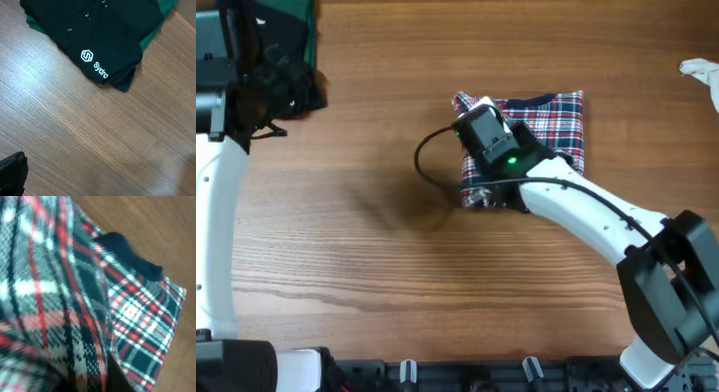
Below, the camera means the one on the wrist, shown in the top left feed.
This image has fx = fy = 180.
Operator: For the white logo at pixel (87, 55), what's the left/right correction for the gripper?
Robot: left: 5.0 centimetres
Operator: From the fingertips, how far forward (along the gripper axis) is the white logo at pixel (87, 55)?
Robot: ~25.5 centimetres
